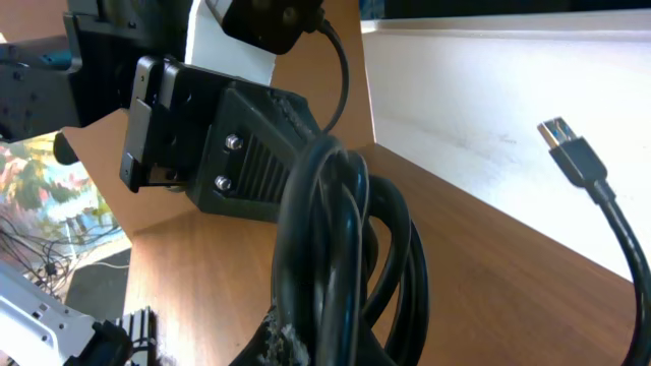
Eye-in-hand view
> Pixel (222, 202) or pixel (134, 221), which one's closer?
pixel (222, 202)
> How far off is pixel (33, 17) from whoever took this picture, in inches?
26.2
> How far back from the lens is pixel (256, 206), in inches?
6.0
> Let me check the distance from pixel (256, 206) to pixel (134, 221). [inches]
36.8
